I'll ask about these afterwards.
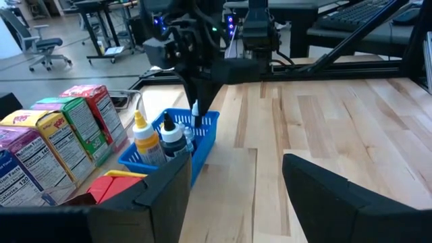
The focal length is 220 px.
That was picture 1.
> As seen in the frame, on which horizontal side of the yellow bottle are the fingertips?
right
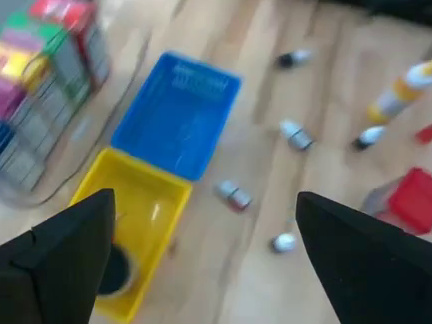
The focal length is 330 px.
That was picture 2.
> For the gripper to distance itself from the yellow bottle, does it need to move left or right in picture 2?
left
